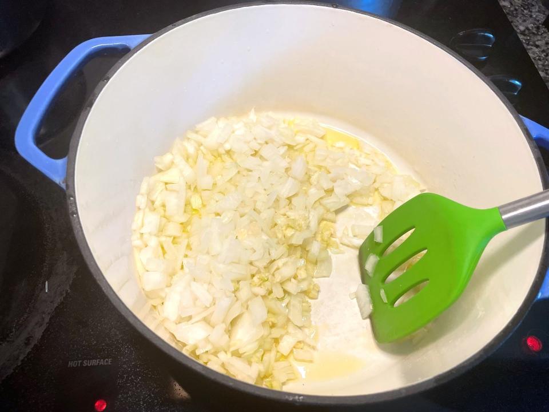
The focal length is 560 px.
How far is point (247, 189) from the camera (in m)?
0.377
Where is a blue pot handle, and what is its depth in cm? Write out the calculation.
Location: (51, 94)
Edges: (26, 158), (100, 38)
Size in pixels = √((100 − 26)² + (158 − 38)²) = 141 px
Actual size ≈ 8.0 cm
Distance = focal length × actual size ÷ size in pixels = 560 × 8.0 ÷ 141 = 31.8 cm
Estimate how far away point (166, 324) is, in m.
0.328
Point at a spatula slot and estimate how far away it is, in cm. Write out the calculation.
Location: (405, 266)
Edges: (384, 282), (426, 249)
Size in pixels = √((426 − 384)² + (282 − 249)²) = 53 px
Actual size ≈ 3.5 cm
Distance = focal length × actual size ÷ size in pixels = 560 × 3.5 ÷ 53 = 37.0 cm
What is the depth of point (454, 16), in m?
0.441
